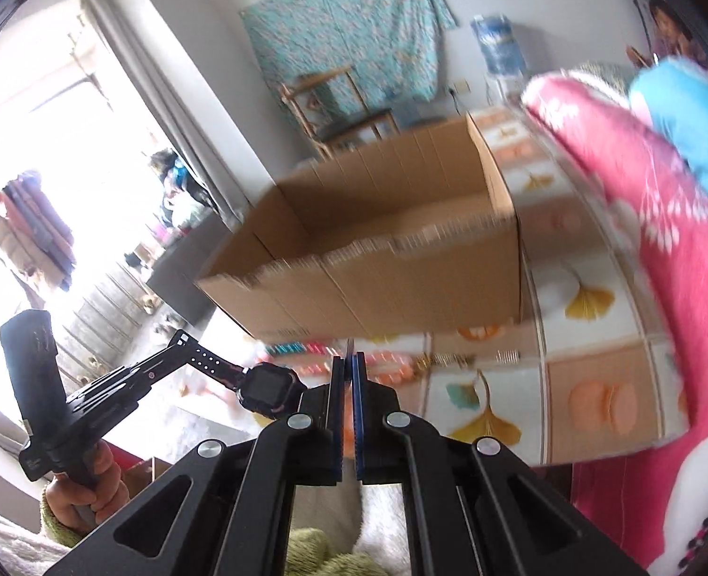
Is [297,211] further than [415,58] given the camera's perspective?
No

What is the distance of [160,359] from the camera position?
0.19 metres

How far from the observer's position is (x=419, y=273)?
197 mm

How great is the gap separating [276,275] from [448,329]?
0.15 meters

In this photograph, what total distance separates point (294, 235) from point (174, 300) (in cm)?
128.8

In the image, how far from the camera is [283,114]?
1.83 m

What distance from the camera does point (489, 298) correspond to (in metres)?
0.20

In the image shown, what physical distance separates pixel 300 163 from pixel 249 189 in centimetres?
41.5

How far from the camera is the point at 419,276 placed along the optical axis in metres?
0.20

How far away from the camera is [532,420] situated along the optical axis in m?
0.16

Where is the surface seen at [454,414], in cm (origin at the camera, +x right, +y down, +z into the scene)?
(7.6, 9.5, 19.3)

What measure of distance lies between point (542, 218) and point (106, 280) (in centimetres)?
276.3

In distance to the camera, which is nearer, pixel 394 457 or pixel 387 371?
pixel 394 457

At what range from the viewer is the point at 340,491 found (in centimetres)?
23.2

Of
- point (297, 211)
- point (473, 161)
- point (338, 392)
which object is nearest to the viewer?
point (338, 392)

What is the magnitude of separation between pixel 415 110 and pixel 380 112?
1.962 feet

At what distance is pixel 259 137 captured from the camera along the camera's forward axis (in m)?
1.61

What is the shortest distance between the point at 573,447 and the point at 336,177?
41.2 centimetres

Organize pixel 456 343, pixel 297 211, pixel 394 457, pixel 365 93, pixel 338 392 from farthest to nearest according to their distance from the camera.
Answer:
pixel 365 93 > pixel 297 211 > pixel 456 343 > pixel 338 392 > pixel 394 457

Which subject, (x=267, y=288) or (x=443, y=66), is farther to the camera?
(x=443, y=66)

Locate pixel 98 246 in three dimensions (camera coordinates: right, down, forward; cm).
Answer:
(-217.7, -36.8, 174.0)

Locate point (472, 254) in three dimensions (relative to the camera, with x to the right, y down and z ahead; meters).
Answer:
(0.076, -0.022, 0.174)

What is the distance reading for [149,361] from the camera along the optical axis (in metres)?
0.18
